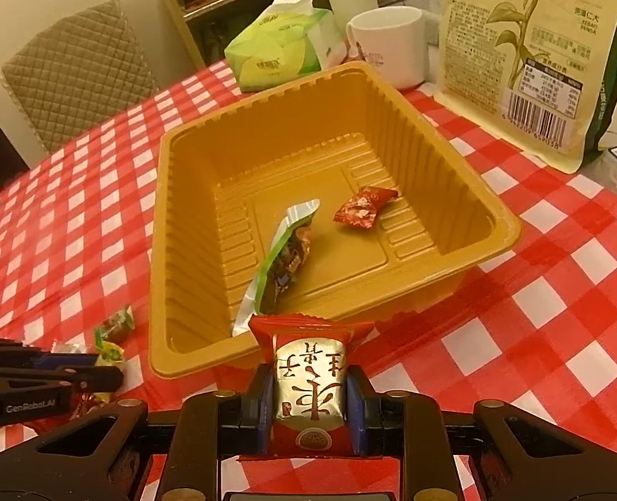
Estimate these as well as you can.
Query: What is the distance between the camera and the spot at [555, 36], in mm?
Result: 271 mm or so.
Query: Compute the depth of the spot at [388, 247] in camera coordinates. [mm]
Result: That's 314 mm.
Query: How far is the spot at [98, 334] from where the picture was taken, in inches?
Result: Looks like 12.6 in.
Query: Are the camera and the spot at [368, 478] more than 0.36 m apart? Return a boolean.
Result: False
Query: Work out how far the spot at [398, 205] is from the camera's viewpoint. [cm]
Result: Its depth is about 33.9 cm.
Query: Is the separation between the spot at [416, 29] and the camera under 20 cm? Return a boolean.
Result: False
